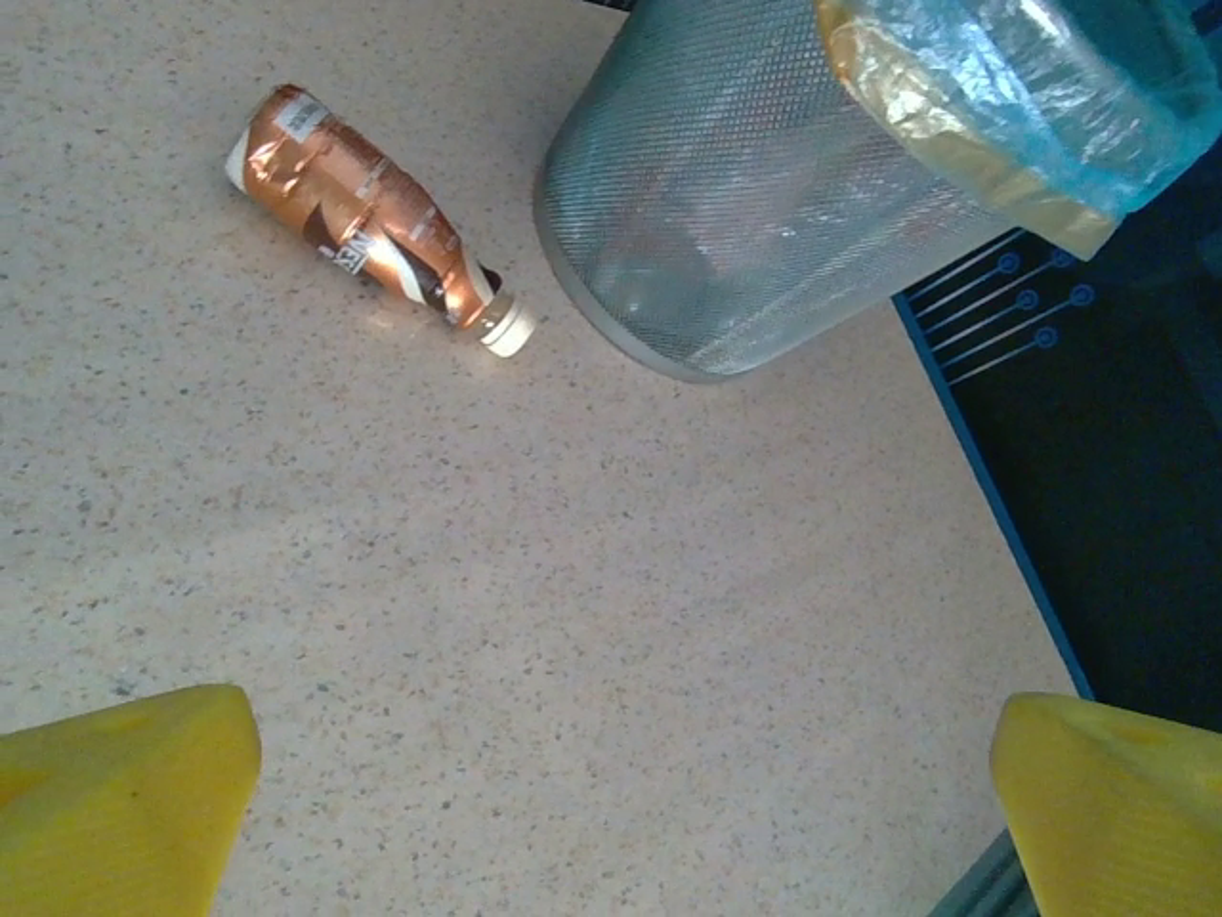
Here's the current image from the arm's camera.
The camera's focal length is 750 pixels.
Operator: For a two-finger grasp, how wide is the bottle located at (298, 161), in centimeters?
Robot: about 5.4 cm
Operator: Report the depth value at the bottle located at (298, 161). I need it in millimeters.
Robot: about 337 mm
